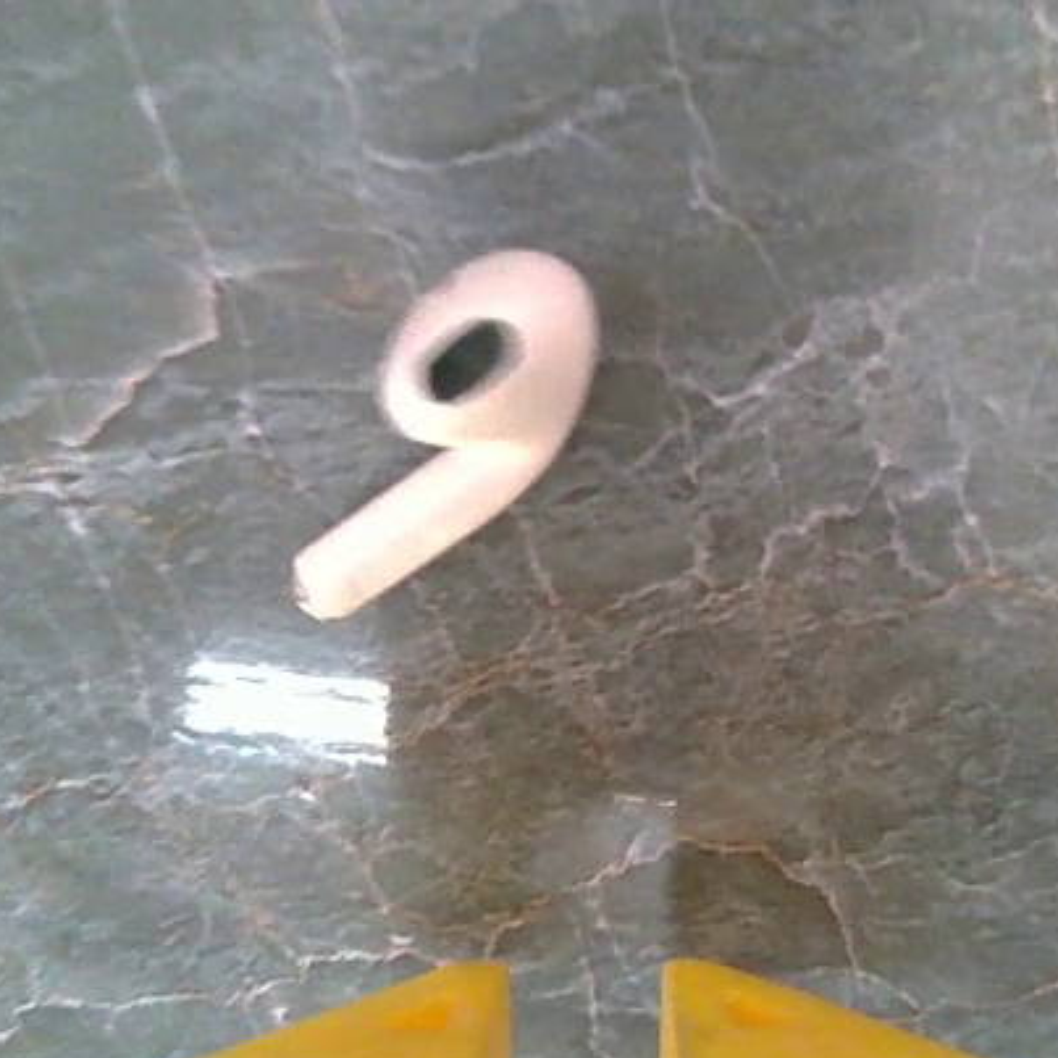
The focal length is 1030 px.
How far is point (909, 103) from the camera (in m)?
0.068
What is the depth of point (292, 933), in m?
0.103
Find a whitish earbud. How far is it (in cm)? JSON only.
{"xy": [476, 392], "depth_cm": 7.7}
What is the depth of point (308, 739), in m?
0.093
